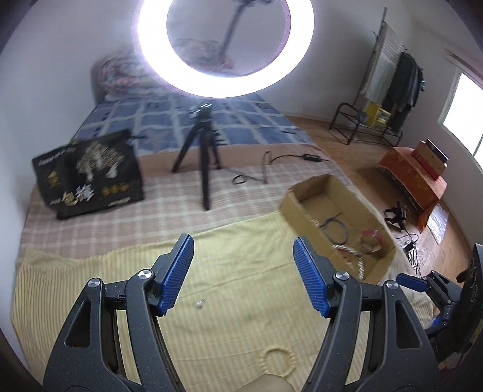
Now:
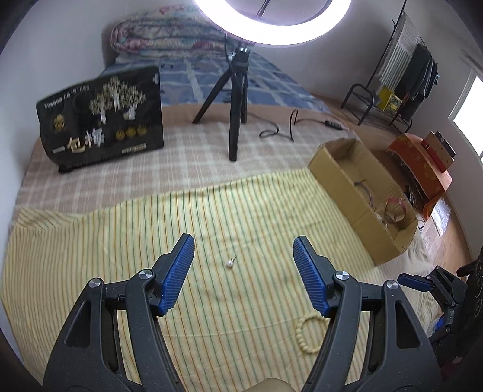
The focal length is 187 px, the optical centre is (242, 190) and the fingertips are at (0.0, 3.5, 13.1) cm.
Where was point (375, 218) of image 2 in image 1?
[344, 256]
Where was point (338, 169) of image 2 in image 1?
[303, 213]
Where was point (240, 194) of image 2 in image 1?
[210, 244]
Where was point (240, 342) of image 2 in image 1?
[210, 366]
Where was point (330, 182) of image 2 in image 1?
[298, 224]
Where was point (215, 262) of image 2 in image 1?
[187, 303]
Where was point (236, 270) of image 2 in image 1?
[205, 309]
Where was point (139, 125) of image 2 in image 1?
[120, 182]
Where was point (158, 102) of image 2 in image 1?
[134, 161]
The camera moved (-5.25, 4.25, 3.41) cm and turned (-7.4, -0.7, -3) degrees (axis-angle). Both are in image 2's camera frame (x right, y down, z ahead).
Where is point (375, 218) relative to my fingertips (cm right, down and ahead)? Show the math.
In image 1: (344, 256)
Lens distortion: too large to triangulate
Depth ≈ 24.3 cm
Right of the camera ≈ 21.6 cm
Down from the camera ≈ 4.6 cm
From the fingertips = (right, down, depth) - fingertips = (21.6, 4.6, 24.3) - (0.0, 3.5, 13.1) = (21.6, 1.1, 11.2) cm
Is that point where the fingertips would close? no
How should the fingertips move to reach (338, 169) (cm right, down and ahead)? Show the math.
In image 1: (303, 213)
Lens distortion: too large to triangulate
Depth ≈ 28.8 cm
Right of the camera ≈ 16.6 cm
Down from the camera ≈ -3.6 cm
From the fingertips = (right, down, depth) - fingertips = (16.6, -3.6, 28.8) - (0.0, 3.5, 13.1) = (16.6, -7.1, 15.7) cm
Is that point where the fingertips would close? no
